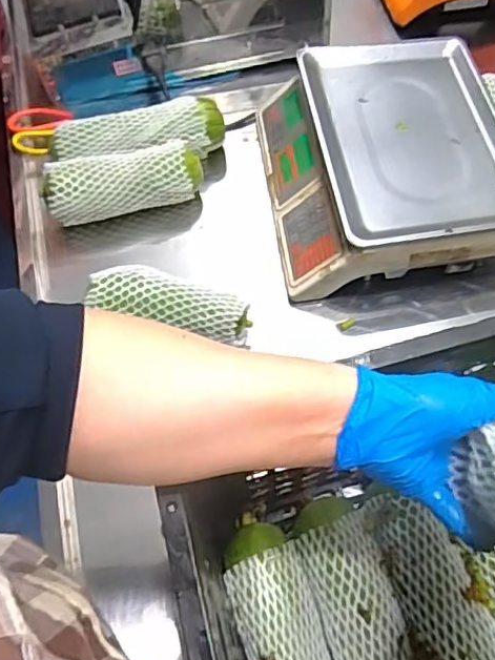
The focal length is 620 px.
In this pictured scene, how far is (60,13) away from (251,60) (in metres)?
0.282

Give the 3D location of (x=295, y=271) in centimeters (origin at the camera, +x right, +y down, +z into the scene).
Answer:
(6.8, -7.7, 78.5)

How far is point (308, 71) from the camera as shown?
831 millimetres

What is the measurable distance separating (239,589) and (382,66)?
688 millimetres

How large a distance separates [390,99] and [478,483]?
1.951ft

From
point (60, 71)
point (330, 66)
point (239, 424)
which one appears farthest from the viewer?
point (60, 71)

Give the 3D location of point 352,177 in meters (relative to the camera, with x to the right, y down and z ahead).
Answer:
(0.138, -0.196, 0.768)

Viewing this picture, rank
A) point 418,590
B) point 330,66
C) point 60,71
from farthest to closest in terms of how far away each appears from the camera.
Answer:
point 60,71 > point 330,66 > point 418,590

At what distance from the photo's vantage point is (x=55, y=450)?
364 millimetres

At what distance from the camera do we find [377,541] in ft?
1.886

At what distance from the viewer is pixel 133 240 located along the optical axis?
0.909 metres

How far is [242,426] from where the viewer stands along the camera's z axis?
1.199ft

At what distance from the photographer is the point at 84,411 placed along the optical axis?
1.146 ft

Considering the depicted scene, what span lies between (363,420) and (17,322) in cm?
20.3

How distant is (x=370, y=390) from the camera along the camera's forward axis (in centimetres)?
37.4

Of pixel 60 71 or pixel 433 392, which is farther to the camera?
pixel 60 71

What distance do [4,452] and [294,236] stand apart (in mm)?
532

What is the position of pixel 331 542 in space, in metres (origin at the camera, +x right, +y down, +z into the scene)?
(0.081, 0.192, 0.562)

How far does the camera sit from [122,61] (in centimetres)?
93.5

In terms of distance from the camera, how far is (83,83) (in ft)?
3.180

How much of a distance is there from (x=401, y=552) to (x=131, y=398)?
13.45 inches

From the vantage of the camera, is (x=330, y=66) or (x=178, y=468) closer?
(x=178, y=468)

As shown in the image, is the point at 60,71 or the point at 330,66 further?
the point at 60,71
